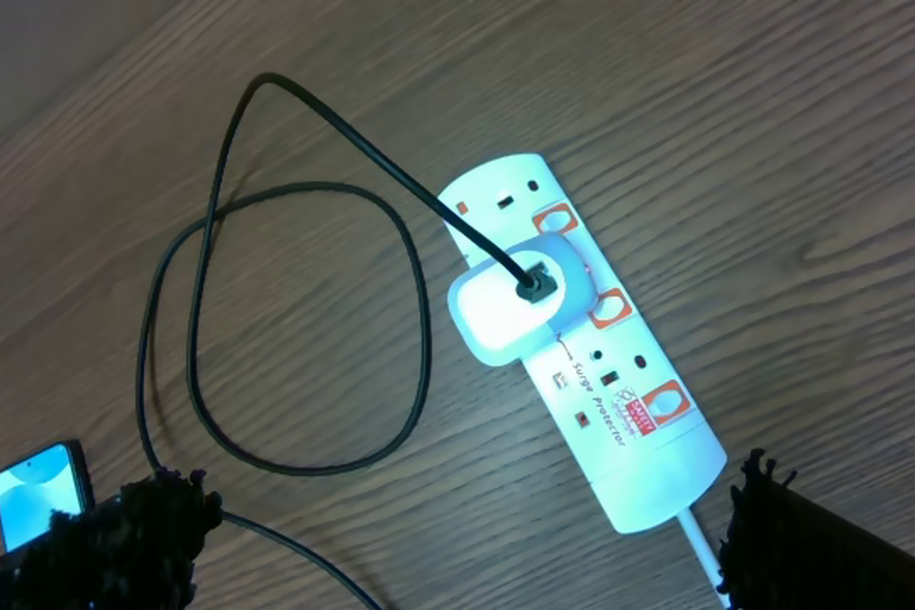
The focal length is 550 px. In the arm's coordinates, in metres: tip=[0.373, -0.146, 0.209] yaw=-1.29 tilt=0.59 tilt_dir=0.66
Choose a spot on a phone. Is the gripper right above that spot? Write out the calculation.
Phone: pixel (41, 485)
Going straight down, the gripper lands at: (563, 413)
Error right in the picture ≈ -0.366 m
Error up in the picture ≈ -0.063 m
Picture right, in the arm's axes = (cos(yaw), sin(yaw)) = (cos(-1.29), sin(-1.29)) = (0.277, -0.961)
Picture up, in the arm's axes = (-sin(yaw), cos(yaw)) = (0.961, 0.277)
Move = error right × picture right + error up × picture up = -0.366 × (0.277, -0.961) + (-0.063) × (0.961, 0.277) = (-0.162, 0.334) m
Target = tip + move = (0.373, -0.146) + (-0.162, 0.334) = (0.211, 0.188) m
Distance to move = √((-0.162)² + 0.334²) = 0.371 m
Lined up (within 0.02 m)? 0.371 ≥ 0.02, so no
